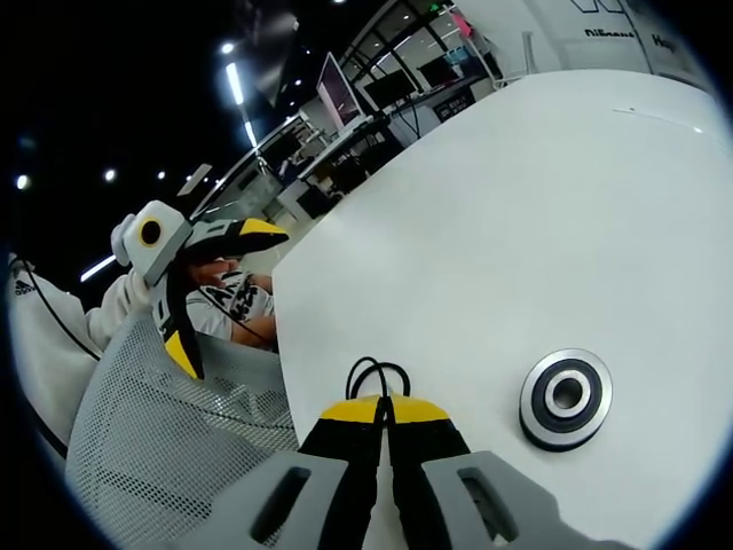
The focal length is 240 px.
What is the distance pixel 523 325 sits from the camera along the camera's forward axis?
114mm

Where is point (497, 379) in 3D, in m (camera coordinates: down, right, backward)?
(0.050, 0.061, -0.105)

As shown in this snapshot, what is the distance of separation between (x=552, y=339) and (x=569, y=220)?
96mm

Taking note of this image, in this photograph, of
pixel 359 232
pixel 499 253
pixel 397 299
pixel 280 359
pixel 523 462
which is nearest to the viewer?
pixel 523 462

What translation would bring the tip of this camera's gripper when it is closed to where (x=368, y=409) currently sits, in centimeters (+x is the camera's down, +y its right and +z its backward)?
(-1.1, -0.8, 3.9)

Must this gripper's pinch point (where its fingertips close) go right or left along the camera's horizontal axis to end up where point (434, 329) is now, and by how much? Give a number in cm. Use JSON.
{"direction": "right", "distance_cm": 3.3}

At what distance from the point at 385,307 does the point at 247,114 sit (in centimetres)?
492.9

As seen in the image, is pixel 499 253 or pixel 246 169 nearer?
pixel 499 253

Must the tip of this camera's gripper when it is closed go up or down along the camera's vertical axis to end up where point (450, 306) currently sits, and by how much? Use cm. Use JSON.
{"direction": "up", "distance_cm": 4.5}

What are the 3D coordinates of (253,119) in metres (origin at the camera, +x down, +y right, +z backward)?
(-3.204, -2.449, -3.553)

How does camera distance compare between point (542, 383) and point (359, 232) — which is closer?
point (542, 383)

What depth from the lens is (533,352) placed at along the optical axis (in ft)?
0.33

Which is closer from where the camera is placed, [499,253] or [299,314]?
[499,253]

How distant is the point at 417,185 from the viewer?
12.97 inches

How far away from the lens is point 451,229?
211 mm

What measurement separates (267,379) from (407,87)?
9.616 feet

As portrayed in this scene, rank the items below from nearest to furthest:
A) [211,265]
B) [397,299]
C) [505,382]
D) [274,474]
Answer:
[274,474] → [505,382] → [397,299] → [211,265]

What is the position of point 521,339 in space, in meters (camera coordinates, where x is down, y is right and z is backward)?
(0.031, 0.077, -0.110)

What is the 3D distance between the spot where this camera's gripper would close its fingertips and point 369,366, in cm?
3.9

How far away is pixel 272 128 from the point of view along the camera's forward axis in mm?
4390

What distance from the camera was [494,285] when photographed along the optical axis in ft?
0.47

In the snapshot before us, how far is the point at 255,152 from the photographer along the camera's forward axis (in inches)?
177.77

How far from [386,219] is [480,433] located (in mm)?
269

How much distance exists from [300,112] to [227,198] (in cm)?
261.5

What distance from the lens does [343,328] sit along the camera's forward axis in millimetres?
211

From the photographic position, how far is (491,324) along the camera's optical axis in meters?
0.13

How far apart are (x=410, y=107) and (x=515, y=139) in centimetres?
188.9
